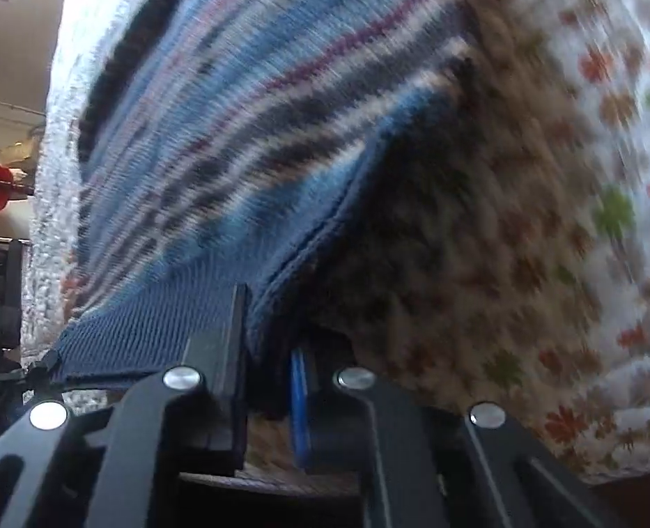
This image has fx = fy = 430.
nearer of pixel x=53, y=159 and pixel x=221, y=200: pixel x=221, y=200
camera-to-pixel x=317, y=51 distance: 199 mm
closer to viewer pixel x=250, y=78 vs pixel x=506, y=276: pixel x=506, y=276
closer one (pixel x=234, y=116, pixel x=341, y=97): pixel x=341, y=97
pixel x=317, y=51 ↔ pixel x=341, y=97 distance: 33 mm
